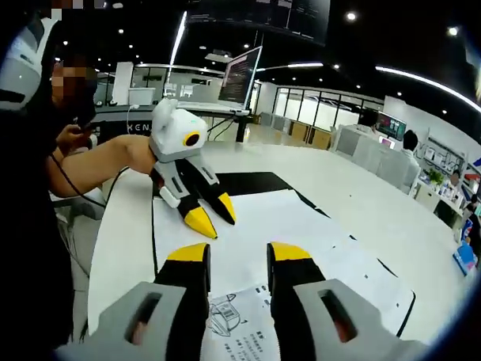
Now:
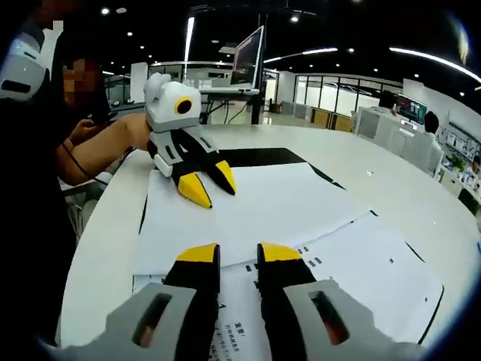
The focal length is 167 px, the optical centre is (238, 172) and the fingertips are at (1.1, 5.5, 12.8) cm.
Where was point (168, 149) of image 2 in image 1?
[174, 181]
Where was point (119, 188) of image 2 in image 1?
[119, 212]
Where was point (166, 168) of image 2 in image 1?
[174, 201]
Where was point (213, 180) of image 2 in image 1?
[215, 210]
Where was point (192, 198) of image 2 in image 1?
[199, 229]
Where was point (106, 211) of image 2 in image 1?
[112, 238]
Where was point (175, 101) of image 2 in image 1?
[184, 135]
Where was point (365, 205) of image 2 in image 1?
[346, 231]
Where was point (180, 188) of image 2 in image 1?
[187, 220]
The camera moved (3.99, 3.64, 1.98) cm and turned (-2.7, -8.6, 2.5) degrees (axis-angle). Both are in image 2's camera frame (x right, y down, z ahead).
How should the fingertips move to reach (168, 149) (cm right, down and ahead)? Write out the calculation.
In image 1: (174, 181)
Lens distortion: small
Corrected for the turn = (174, 181) rotated by (2.7, 8.6, -2.5) degrees = (202, 175)
Shift in x = 202 - 168 = 34 px
Pixels from centre = 202 - 238 = -36 px
Depth = (focal length * move right - pixels from centre * move ahead) / shift = (167 * 3.99 - (-36) * 1.98) / 34 = (666.33 - (-71.28)) / 34 = 737.61 / 34 = 21.7 cm
Right of the camera ≈ -9.8 cm
Down from the camera ≈ -3.2 cm
From the fingertips = (right, down, depth) - fingertips = (-9.8, -3.2, 21.7) - (1.1, 5.5, 12.8) = (-10.9, -8.7, 8.9) cm
Would the fingertips close on that exact spot? no
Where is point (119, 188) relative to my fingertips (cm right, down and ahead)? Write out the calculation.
In image 1: (119, 212)
Lens distortion: large, but it has little effect on this depth
Corrected for the turn = (119, 212) rotated by (2.7, 8.6, -2.5) degrees = (156, 205)
Shift in x = 156 - 119 = 37 px
Pixels from centre = 156 - 238 = -82 px
Depth = (focal length * move right - pixels from centre * move ahead) / shift = (167 * 3.99 - (-82) * 1.98) / 37 = (666.33 - (-162.36)) / 37 = 828.69 / 37 = 22.4 cm
Right of the camera ≈ -19.8 cm
Down from the camera ≈ 2.6 cm
From the fingertips = (right, down, depth) - fingertips = (-19.8, 2.6, 22.4) - (1.1, 5.5, 12.8) = (-20.9, -2.9, 9.6) cm
Would the fingertips close on that exact spot? no
